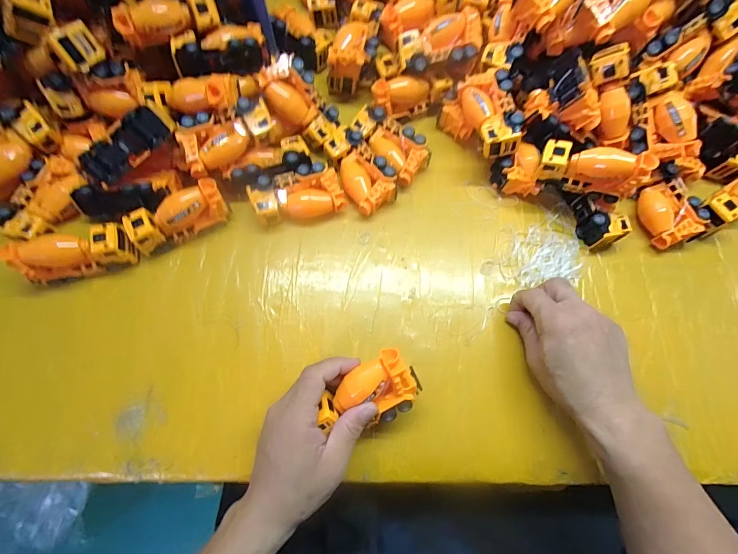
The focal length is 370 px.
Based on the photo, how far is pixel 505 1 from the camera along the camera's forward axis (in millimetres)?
454

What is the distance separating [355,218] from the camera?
0.443 meters

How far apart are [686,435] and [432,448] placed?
0.257m

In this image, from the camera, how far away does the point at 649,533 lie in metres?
0.275

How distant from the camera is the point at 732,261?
1.440 ft

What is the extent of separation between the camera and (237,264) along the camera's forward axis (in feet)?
1.379

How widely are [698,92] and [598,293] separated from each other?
25.9cm

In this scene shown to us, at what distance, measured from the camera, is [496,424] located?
0.365m

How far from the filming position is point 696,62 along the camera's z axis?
1.369 ft

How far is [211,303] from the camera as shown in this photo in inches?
15.71

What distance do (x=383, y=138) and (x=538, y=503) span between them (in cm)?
47.2

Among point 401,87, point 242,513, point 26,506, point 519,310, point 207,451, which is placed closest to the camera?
point 242,513

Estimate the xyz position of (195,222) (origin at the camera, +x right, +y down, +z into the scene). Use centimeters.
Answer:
(-19.3, -6.0, 40.7)

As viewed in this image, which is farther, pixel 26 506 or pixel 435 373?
pixel 26 506

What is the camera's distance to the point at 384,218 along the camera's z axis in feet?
1.460

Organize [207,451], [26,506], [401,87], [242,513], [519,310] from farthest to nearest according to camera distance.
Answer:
[26,506] → [401,87] → [519,310] → [207,451] → [242,513]

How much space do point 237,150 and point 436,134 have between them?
0.253 metres

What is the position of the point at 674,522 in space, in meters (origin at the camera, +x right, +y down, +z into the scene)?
(0.220, 0.176, 0.264)

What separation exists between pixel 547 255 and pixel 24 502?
994mm

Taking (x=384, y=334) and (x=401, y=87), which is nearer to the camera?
(x=384, y=334)

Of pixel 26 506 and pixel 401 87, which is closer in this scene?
pixel 401 87

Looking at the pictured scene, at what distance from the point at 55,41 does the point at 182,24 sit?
121mm

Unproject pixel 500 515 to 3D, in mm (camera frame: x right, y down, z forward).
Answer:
(153, 279, 429)
